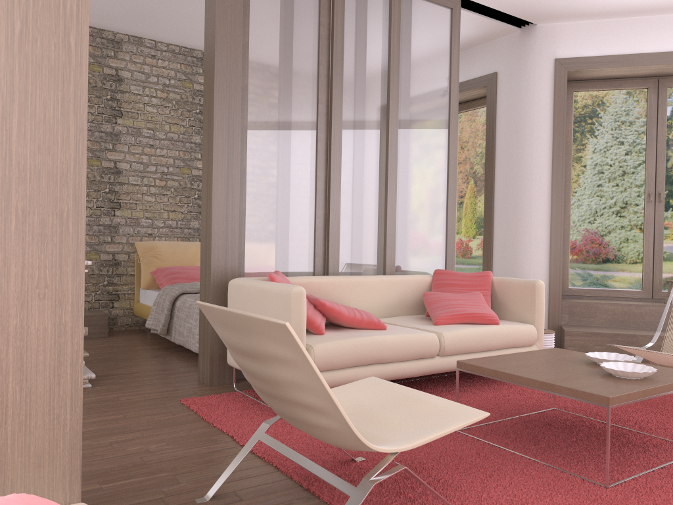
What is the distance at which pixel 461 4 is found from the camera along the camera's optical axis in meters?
5.51

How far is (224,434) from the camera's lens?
299 cm

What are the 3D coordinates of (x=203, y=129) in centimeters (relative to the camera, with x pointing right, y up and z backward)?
(-94, 87, -410)

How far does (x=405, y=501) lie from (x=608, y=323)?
13.9ft

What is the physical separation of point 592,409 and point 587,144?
342 centimetres

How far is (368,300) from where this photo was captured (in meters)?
4.42

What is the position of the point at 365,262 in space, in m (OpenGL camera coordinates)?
(0.24, -0.08, -4.79)

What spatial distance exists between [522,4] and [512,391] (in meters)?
3.57

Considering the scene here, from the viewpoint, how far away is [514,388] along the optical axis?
4.04 metres

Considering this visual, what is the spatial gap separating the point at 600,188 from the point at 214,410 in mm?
4630

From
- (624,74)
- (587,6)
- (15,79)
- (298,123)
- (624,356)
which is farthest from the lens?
(624,74)

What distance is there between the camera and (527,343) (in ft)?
13.9

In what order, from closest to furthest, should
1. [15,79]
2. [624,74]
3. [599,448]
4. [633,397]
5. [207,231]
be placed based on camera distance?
[15,79], [633,397], [599,448], [207,231], [624,74]

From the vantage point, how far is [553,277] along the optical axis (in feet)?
19.0

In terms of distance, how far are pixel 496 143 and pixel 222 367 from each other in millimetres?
3892

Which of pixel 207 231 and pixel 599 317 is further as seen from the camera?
pixel 599 317

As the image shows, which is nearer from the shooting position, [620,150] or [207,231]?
[207,231]

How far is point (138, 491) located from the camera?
2281 mm

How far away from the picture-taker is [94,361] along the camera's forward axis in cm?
473

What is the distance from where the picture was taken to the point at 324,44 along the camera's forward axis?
15.0ft

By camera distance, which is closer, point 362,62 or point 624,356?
point 624,356

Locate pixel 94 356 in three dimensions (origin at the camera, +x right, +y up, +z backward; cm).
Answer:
(-204, -88, -491)

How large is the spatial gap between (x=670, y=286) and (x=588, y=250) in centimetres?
82
